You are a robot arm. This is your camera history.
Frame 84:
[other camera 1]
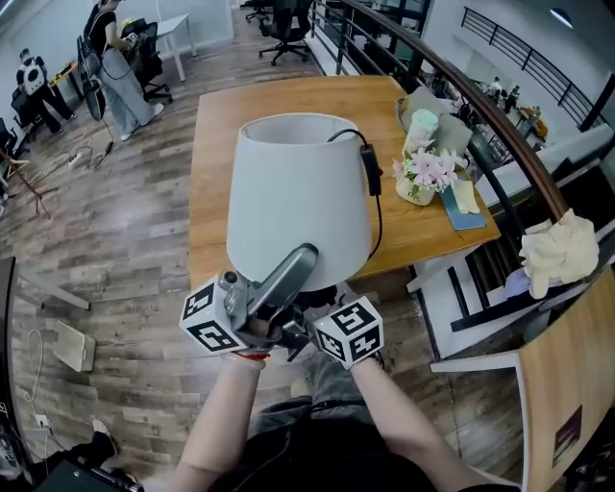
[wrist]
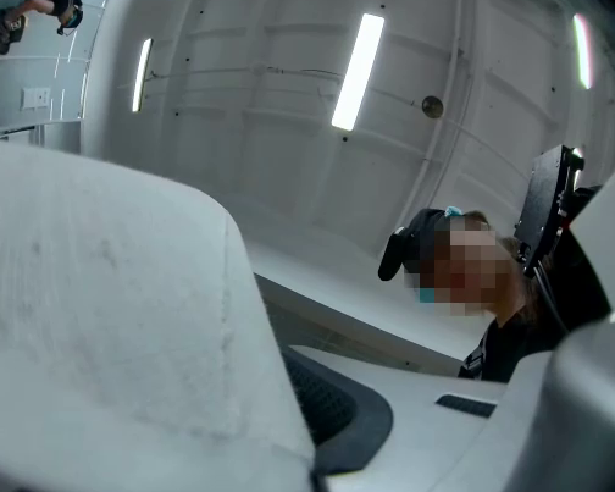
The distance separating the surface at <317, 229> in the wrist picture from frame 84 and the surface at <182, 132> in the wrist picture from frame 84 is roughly 2.93 metres.
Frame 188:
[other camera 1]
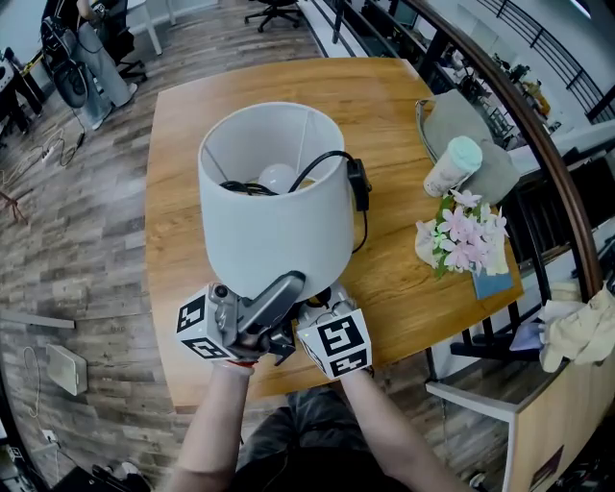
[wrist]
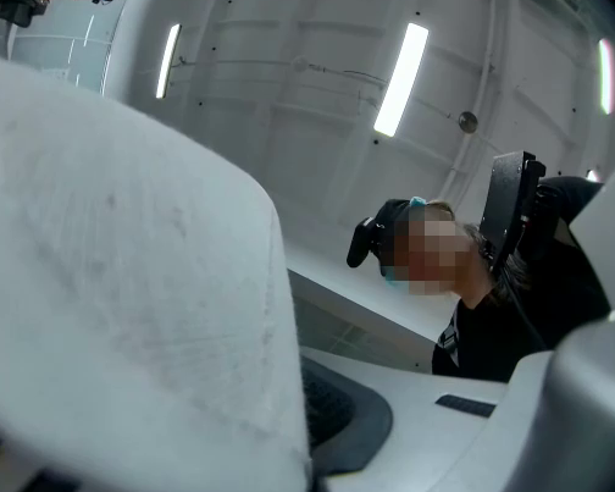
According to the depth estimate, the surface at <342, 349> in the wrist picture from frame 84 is 2.95 metres from the camera.
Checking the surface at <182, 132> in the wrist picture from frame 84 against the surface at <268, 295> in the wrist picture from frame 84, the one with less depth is the surface at <268, 295> in the wrist picture from frame 84.
